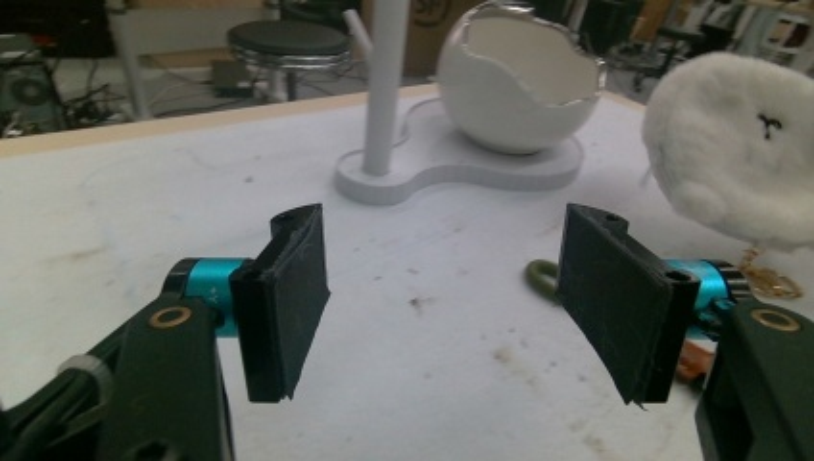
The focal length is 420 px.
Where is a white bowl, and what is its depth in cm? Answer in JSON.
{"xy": [519, 52], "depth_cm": 37.7}
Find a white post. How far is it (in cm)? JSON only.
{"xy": [383, 129], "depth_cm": 28.1}
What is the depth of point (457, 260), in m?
0.255
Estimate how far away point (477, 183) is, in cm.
33.3
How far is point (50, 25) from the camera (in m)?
1.989
